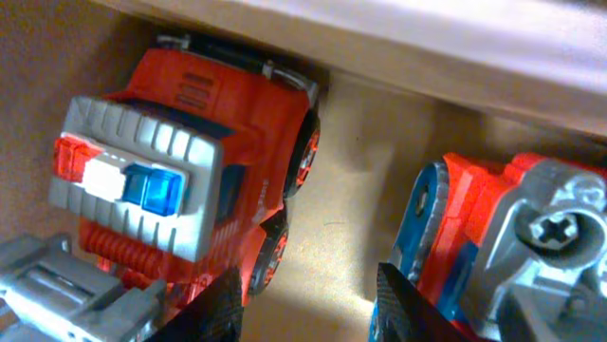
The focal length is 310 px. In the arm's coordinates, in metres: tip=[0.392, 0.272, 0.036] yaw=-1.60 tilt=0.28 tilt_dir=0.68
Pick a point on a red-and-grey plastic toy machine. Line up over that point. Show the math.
Red-and-grey plastic toy machine: at (186, 151)
Going straight down, the gripper lands at: (319, 228)
Offset right in the picture: about -0.020 m
Offset up in the picture: about 0.043 m
Picture right, in the arm's axes = (cos(yaw), sin(yaw)) = (cos(-1.60), sin(-1.60)) = (-0.029, -1.000)
Picture up, in the arm's axes = (-sin(yaw), cos(yaw)) = (1.000, -0.029)
Move = offset right * picture right + offset up * picture up = -0.020 * (-0.029, -1.000) + 0.043 * (1.000, -0.029) = (0.044, 0.019) m
Target = tip + move = (0.392, 0.272) + (0.044, 0.019) = (0.436, 0.291) m
Length of the move = sqrt(0.044^2 + 0.019^2) = 0.048 m
Lined up before the move (within 0.02 m)? 0.048 >= 0.02, so no
